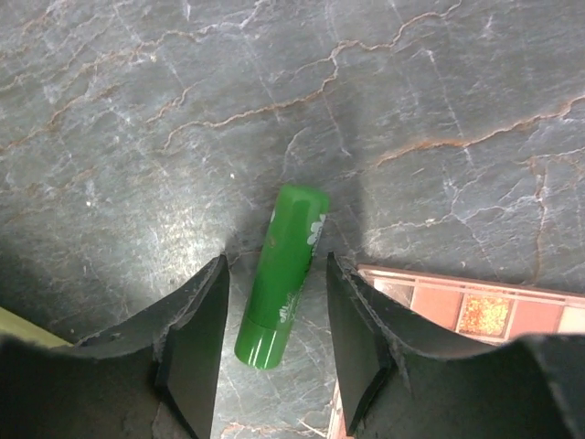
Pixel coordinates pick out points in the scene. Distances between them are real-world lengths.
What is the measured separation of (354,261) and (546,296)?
0.239 ft

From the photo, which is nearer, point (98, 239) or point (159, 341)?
point (159, 341)

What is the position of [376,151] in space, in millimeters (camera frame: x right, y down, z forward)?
(31, -25, 146)

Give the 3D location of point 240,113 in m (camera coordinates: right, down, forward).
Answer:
(-0.019, -0.038, 0.143)

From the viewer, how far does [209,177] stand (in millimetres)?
149

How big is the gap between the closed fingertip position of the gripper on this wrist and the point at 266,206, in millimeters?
23

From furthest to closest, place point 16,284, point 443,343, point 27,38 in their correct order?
point 16,284 → point 27,38 → point 443,343

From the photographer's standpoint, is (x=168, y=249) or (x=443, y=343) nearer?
(x=443, y=343)

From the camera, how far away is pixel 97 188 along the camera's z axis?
0.150 meters

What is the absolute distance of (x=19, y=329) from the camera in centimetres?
13.8

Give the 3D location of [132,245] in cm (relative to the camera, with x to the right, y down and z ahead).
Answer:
(-6.4, 1.0, 15.5)

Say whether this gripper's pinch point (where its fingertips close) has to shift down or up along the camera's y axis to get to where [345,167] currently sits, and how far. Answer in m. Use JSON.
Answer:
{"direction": "up", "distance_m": 0.036}

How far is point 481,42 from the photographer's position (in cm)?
13.7

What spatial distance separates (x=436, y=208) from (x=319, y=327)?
0.216 ft

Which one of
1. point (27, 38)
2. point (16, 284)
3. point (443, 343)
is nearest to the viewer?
point (443, 343)

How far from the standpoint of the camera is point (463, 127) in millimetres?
143

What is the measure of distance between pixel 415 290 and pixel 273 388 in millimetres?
73

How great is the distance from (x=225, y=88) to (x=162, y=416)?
0.111 metres

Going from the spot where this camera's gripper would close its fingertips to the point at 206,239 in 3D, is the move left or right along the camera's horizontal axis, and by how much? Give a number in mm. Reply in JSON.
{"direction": "left", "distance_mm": 28}

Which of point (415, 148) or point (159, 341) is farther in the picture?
point (415, 148)

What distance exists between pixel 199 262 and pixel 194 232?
0.041 ft

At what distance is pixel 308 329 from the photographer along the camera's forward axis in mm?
162

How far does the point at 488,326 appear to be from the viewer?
15.5 centimetres

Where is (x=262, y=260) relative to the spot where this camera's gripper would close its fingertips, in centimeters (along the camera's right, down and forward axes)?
(-0.5, -0.3, -0.8)

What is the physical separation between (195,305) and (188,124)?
7.6 cm

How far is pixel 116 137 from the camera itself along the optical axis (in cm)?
14.6

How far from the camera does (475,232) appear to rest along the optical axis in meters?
0.152
